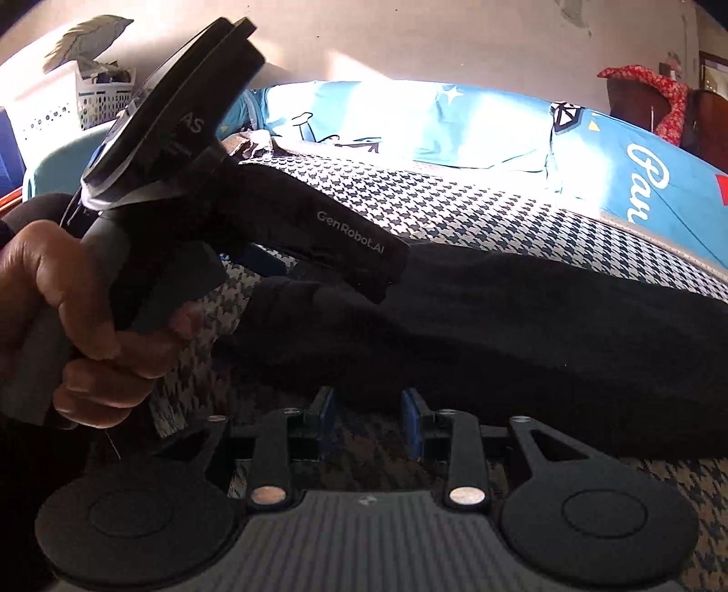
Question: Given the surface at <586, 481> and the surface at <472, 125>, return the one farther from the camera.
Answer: The surface at <472, 125>.

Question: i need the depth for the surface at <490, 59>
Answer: 0.929 meters.

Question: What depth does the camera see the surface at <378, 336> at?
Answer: 0.221 meters.

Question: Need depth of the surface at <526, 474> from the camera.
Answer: 0.064 meters.

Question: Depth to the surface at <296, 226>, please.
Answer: 0.130 meters.

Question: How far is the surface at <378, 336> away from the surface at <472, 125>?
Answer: 0.474 meters.

